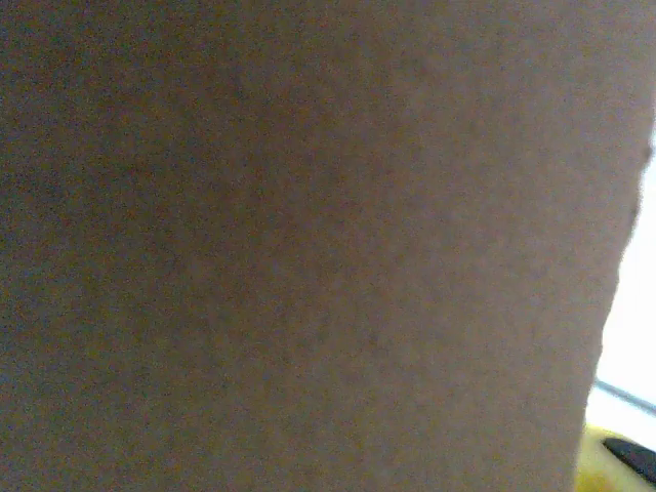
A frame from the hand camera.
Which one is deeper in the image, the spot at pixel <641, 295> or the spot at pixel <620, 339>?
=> The spot at pixel <620, 339>
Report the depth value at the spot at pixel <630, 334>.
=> Around 22.9cm
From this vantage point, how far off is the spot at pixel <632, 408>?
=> Around 27.8cm
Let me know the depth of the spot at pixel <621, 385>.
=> Around 27.2cm
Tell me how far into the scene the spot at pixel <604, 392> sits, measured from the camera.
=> Around 29.6cm
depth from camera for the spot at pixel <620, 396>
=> Around 28.1cm
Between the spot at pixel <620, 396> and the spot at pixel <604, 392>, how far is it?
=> Around 1.5cm
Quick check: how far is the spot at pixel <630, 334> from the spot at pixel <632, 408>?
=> Around 8.7cm
